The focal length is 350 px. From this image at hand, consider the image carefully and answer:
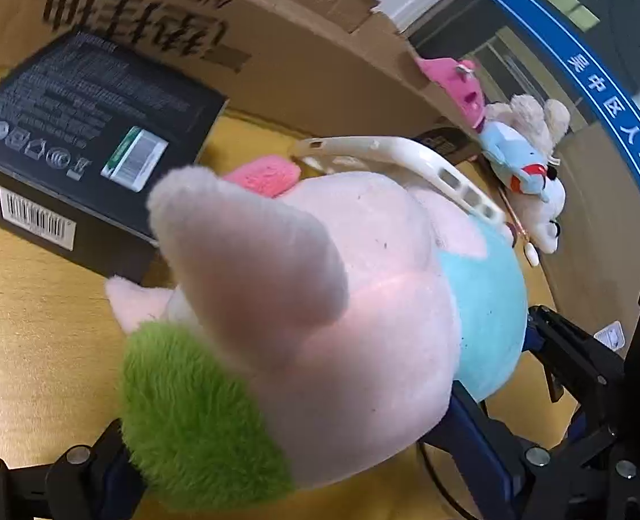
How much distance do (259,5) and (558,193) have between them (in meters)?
0.615

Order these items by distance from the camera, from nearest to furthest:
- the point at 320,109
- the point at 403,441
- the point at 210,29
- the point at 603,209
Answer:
the point at 403,441 → the point at 210,29 → the point at 320,109 → the point at 603,209

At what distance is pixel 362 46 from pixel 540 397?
0.433 m

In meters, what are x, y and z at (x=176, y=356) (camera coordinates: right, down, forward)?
(-0.031, 0.020, 0.069)

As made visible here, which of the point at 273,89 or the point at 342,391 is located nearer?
the point at 342,391

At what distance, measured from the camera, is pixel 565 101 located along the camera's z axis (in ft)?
2.345

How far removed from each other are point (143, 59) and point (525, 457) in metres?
0.201

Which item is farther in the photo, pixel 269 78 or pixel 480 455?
pixel 269 78

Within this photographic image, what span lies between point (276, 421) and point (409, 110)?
215mm

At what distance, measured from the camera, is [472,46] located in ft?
3.002

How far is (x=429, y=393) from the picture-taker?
0.081 metres

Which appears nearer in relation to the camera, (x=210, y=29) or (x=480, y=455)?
(x=480, y=455)

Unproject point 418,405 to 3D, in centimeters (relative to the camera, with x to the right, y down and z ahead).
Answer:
(2.5, 3.6, 7.9)

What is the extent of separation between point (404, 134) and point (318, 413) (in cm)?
22.5

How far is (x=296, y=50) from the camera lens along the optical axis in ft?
0.521

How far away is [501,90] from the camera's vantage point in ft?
2.835

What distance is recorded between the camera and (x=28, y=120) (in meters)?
0.083

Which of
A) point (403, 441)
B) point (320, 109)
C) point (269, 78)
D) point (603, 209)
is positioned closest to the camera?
point (403, 441)

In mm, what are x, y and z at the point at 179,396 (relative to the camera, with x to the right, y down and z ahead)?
(-30, 29, 66)

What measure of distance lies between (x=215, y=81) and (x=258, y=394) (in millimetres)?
162

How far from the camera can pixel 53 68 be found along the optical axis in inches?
3.73

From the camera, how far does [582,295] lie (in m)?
0.673

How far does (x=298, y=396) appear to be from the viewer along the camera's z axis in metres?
0.072
